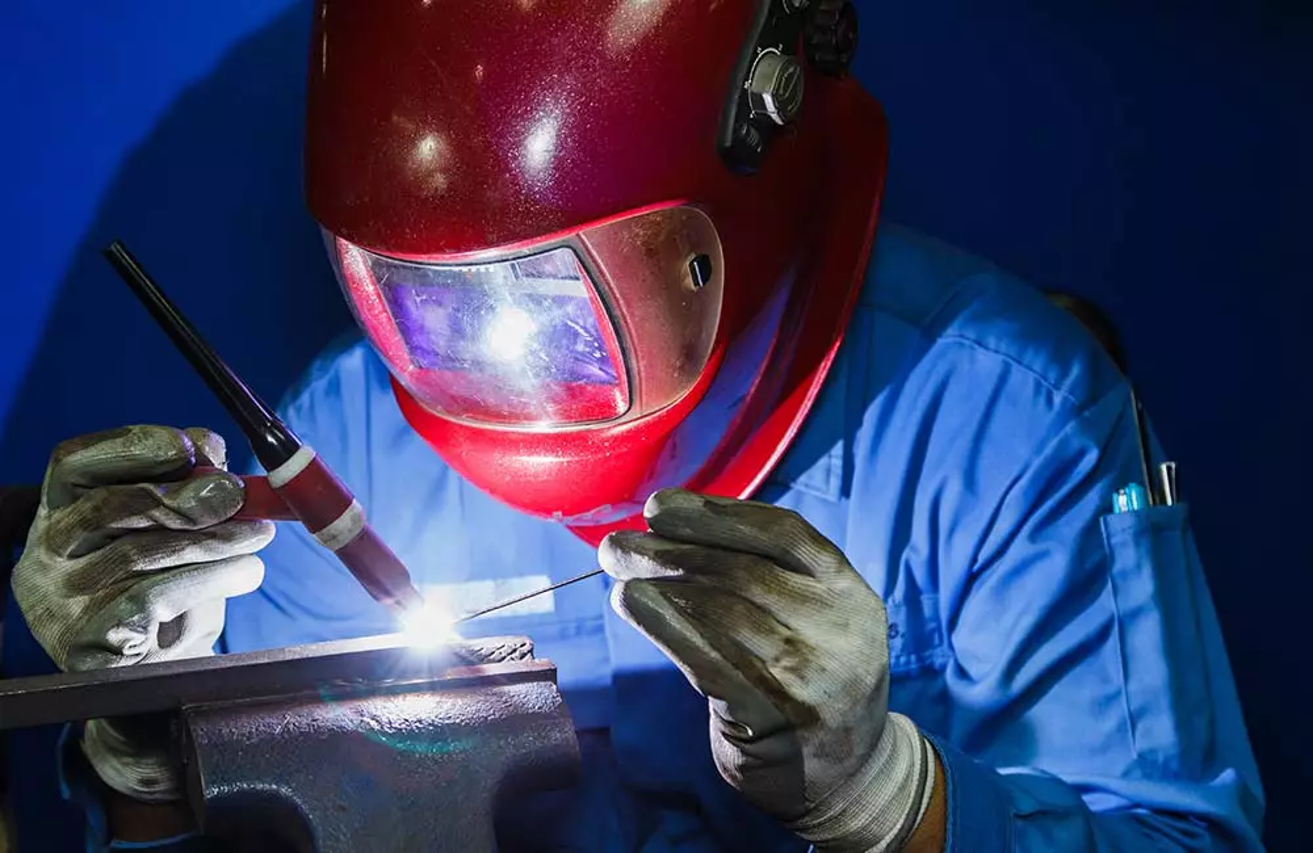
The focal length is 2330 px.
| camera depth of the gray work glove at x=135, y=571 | 101.2 cm |
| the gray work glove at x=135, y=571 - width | 10.4 cm |
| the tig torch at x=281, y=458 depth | 97.6 cm |
